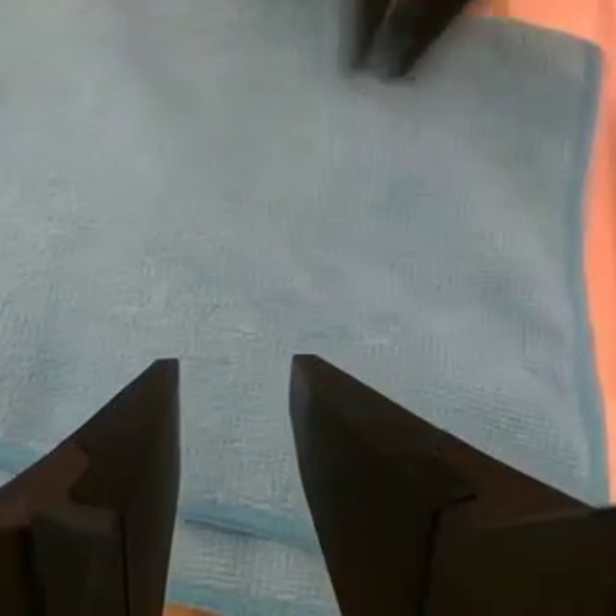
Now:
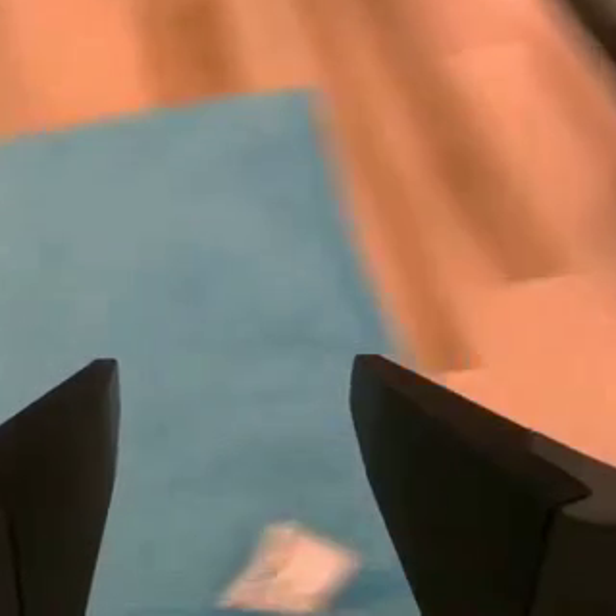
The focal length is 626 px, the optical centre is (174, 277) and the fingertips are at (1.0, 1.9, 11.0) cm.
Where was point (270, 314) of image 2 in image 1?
[475, 264]
